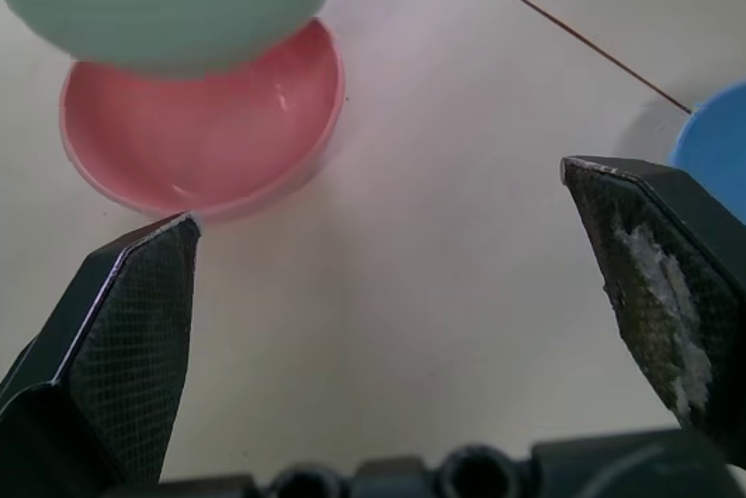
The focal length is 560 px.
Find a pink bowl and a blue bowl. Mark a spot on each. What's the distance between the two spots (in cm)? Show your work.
Pink bowl: at (214, 145), depth ≈ 29.5 cm
Blue bowl: at (731, 145), depth ≈ 26.8 cm
Offset across the image ≈ 25.8 cm
Depth offset = 29.5 - 26.8 = 2.7 cm
Straight-line distance = sqrt(offset across the image^2 + depth offset^2) = sqrt(25.8^2 + 2.7^2) = 25.9 cm
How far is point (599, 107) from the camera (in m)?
0.30
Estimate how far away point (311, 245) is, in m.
0.27
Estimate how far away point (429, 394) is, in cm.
23.3
